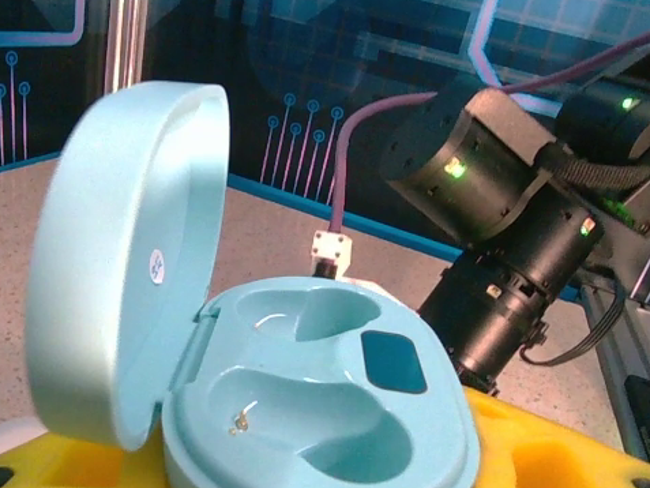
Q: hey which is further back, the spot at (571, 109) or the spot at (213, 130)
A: the spot at (571, 109)
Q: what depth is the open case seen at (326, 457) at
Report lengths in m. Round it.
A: 0.07 m
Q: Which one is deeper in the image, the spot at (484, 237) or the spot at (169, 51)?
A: the spot at (169, 51)
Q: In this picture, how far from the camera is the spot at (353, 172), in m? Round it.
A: 0.76 m
